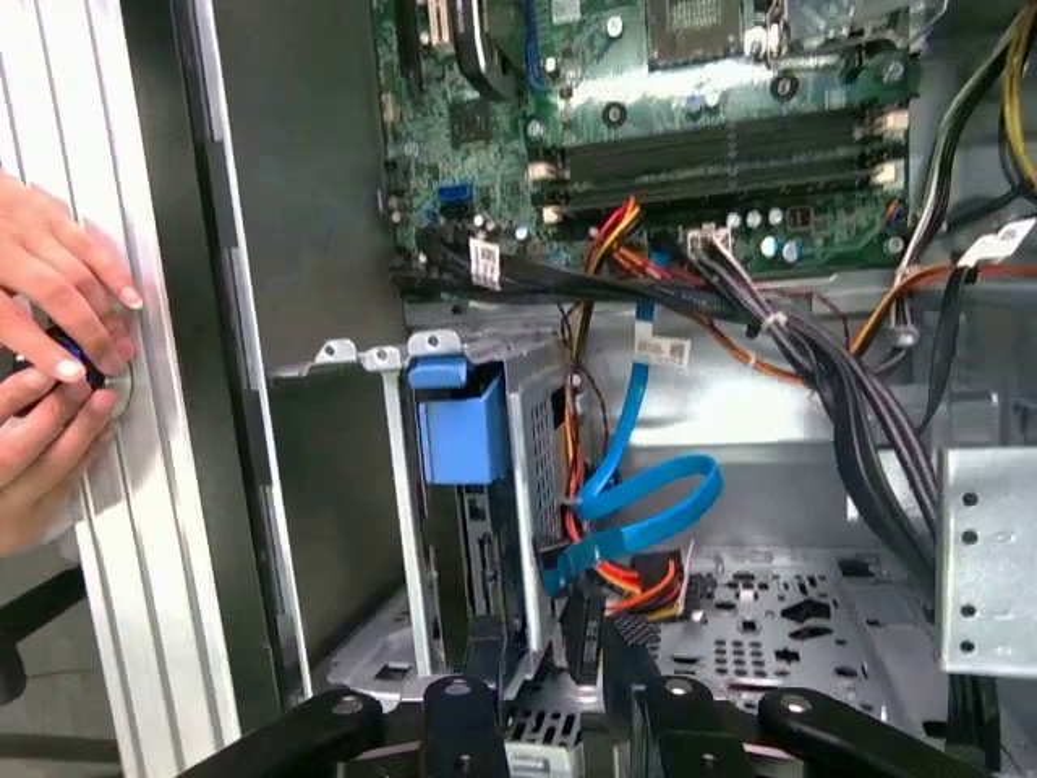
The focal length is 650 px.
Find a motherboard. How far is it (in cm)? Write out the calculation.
Pixel: (535, 114)
Endpoints: (384, 137), (906, 137)
Apparent span = 906 - 384 = 522 px
Physical span ~ 24.1 cm
Distance = focal length * physical span / apparent span = 650 * 24.1 / 522 = 30.0 cm
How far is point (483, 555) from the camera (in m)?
0.209
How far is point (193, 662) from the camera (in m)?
0.457
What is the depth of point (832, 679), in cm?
23.3
